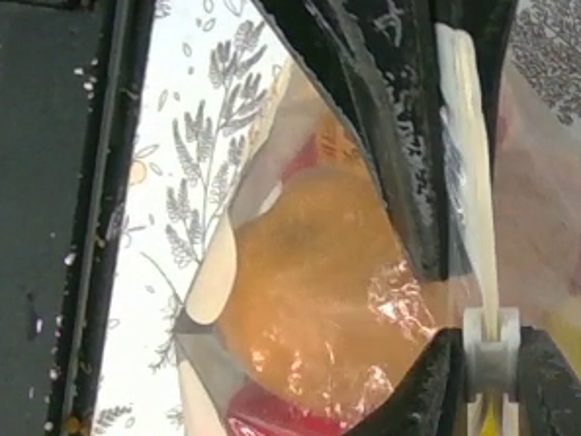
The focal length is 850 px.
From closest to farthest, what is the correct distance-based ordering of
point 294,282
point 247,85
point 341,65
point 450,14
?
point 450,14
point 341,65
point 294,282
point 247,85

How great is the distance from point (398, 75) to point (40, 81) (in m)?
0.294

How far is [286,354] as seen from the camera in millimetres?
191

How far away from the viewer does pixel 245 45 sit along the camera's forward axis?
0.380 meters

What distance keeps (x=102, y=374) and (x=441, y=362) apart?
29.2 centimetres

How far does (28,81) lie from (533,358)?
32.1 cm

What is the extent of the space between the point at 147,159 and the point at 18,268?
0.234ft

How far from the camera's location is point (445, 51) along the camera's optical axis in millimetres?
126

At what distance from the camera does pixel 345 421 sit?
183 millimetres

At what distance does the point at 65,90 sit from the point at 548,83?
8.12 inches

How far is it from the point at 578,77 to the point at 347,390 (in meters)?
0.229

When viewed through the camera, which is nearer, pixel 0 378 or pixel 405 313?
pixel 405 313

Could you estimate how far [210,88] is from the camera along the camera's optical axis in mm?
383

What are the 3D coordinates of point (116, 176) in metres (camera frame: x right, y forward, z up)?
(-0.072, 0.392, 0.017)

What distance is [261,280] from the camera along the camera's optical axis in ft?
0.638

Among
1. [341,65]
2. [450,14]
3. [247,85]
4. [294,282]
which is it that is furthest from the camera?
[247,85]

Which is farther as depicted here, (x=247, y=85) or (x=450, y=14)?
(x=247, y=85)

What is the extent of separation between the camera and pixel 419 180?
137 mm

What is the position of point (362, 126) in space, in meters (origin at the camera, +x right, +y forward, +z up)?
(0.014, 0.158, 0.017)

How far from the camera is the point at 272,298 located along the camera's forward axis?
0.633ft

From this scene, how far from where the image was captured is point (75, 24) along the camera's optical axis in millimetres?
392

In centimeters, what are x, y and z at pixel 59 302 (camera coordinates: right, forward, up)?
(-9.4, 39.2, -3.6)

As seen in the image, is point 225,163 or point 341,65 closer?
point 341,65
